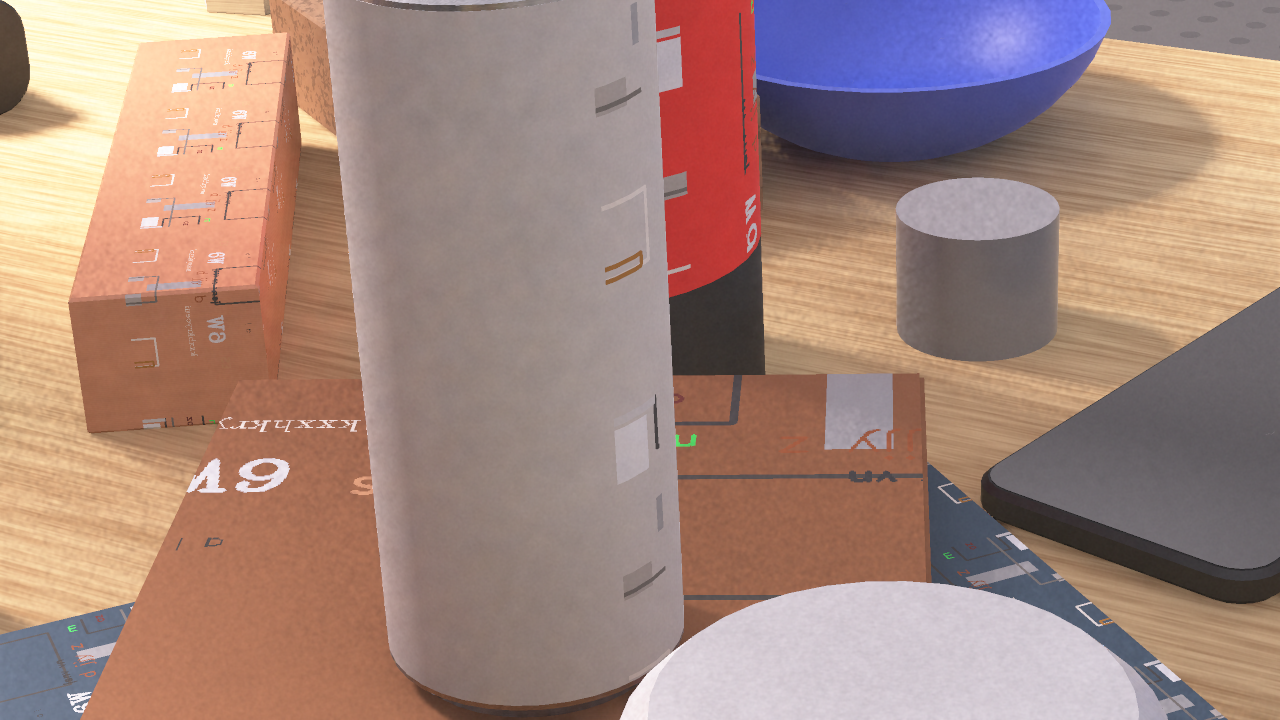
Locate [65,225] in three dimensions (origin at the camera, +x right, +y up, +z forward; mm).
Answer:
(-166, 39, 800)

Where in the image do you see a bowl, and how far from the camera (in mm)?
(916, 60), 870 mm

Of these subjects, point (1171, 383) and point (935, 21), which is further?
point (935, 21)

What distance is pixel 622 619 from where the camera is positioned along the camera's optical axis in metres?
0.472

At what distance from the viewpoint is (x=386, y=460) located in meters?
0.465

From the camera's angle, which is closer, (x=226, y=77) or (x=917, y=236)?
(x=917, y=236)

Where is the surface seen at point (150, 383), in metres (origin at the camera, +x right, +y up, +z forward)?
(-0.119, -0.006, 0.672)

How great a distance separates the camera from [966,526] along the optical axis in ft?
1.854

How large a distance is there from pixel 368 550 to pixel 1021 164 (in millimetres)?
331

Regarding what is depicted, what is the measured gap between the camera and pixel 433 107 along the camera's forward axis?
427 mm

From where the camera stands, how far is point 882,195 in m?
0.790

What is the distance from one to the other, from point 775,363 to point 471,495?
0.811 feet

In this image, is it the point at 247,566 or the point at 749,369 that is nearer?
the point at 247,566

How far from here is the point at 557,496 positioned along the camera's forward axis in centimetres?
45.6

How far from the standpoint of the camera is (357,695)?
1.599 feet

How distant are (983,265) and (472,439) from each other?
0.256 m

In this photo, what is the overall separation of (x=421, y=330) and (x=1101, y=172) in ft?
1.290

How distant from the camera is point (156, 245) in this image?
2.259 feet
